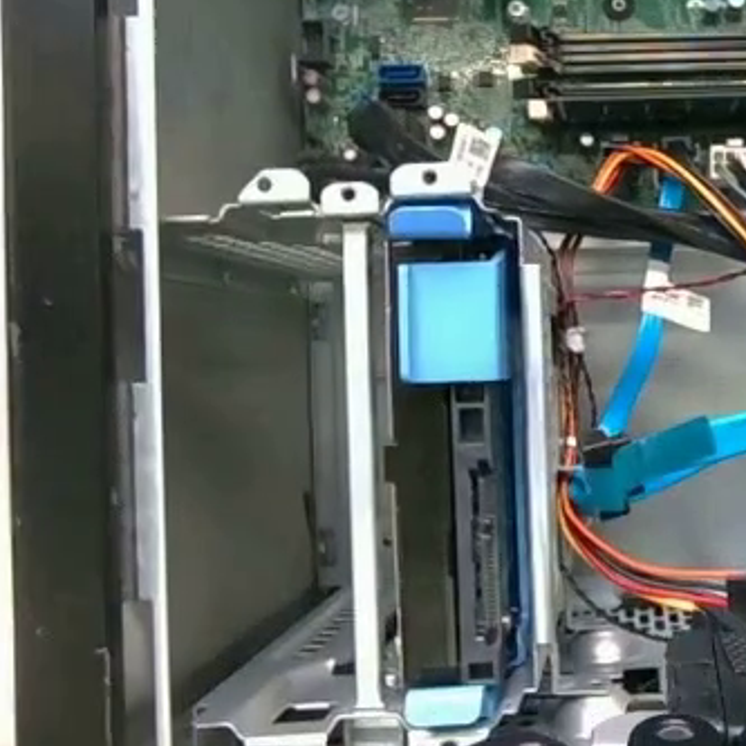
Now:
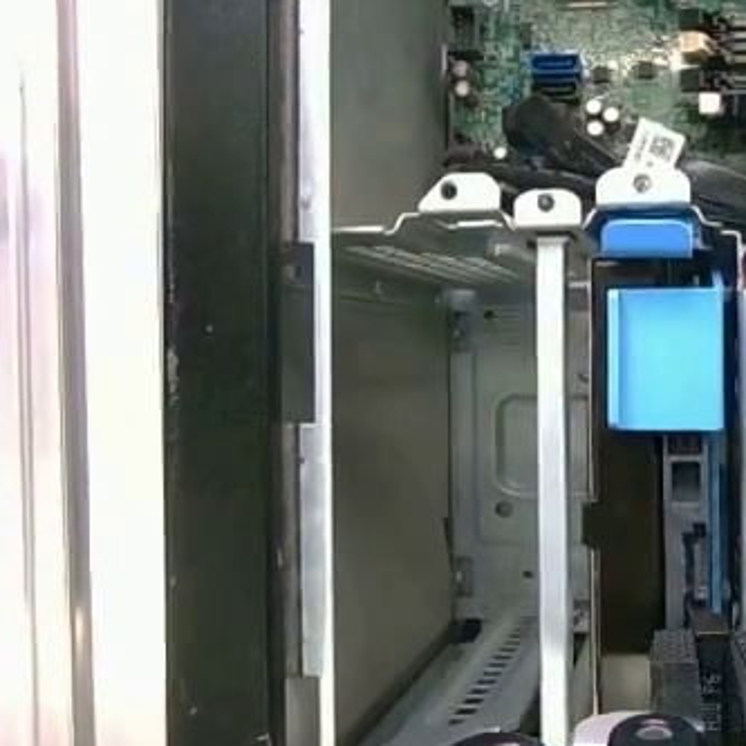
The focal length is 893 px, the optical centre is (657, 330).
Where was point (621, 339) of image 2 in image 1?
[410, 306]
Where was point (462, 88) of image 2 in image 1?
[313, 95]
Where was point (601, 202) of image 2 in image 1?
[395, 193]
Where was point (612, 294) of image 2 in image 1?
[402, 268]
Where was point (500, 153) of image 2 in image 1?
[350, 155]
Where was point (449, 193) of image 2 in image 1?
[264, 186]
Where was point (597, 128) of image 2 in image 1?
[439, 132]
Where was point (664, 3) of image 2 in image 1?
[501, 18]
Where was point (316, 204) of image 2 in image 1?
[144, 196]
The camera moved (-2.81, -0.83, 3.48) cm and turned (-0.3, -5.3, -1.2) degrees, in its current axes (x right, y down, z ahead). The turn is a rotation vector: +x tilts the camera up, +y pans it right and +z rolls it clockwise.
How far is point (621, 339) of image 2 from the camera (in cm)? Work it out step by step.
Same point in image 1: (410, 306)
Lens distortion: small
With the camera's turn undone = (410, 306) rotated by (0.3, 5.3, 1.2) degrees = (497, 298)
Parallax in x = 497 - 621 = -124 px
Pixels from centre = 497 - 657 = -160 px
Depth = (focal length · move right - pixels from centre · move ahead) / parallax = (893 · (-2.81) - (-160) · 3.48) / (-124) = (-2509.33 - (-556.8)) / (-124) = -1952.53 / (-124) = 15.7 cm
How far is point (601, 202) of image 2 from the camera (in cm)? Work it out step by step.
Same point in image 1: (395, 193)
Lens distortion: small
With the camera's turn undone = (395, 193) rotated by (0.3, 5.3, 1.2) degrees = (485, 187)
Parallax in x = 485 - 601 = -116 px
Pixels from centre = 485 - 657 = -172 px
Depth = (focal length · move right - pixels from centre · move ahead) / parallax = (893 · (-2.81) - (-172) · 3.48) / (-116) = (-2509.33 - (-598.56)) / (-116) = -1910.77 / (-116) = 16.5 cm
